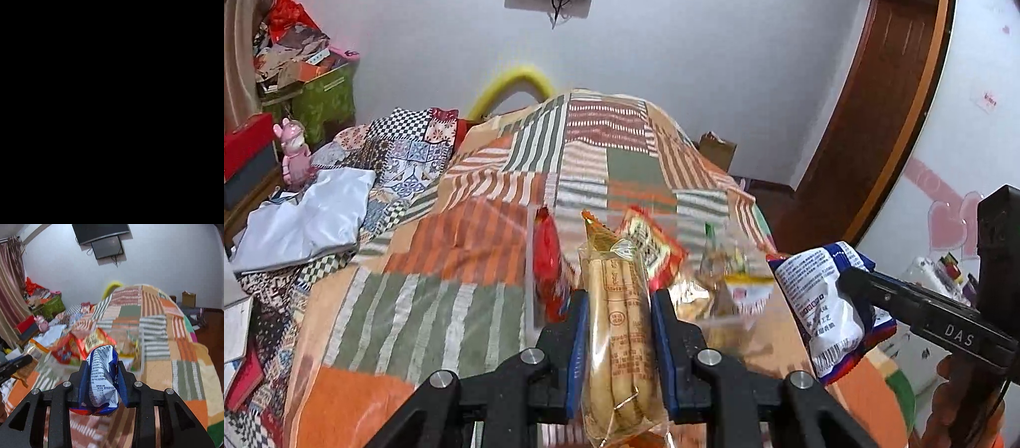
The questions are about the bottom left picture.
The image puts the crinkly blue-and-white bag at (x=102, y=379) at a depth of 9 cm.
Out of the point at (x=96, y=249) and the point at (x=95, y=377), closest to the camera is the point at (x=95, y=377).
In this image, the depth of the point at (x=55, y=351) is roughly 28 cm.
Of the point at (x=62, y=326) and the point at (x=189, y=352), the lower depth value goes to the point at (x=189, y=352).
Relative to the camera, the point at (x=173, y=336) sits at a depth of 39 cm.
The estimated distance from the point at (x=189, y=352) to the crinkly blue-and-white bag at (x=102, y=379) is 32 cm.
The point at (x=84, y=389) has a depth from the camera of 7 cm.
